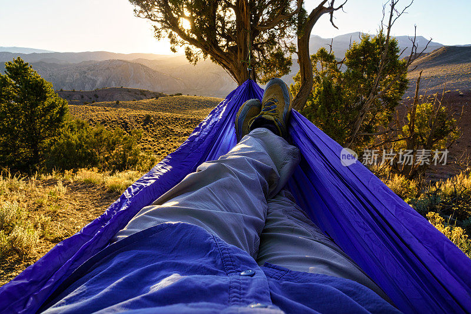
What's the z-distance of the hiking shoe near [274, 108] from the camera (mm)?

Maybe 1374 mm.

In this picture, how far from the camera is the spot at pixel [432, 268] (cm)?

Around 86.0 cm.

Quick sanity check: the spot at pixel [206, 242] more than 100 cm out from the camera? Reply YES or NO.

NO

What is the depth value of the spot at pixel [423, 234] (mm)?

The camera is 886 mm from the spot at pixel [423, 234].

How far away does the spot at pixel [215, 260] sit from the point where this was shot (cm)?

Depth: 84.6 cm.

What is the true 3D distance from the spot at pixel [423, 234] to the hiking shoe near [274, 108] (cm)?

That's roughly 80.2 cm.

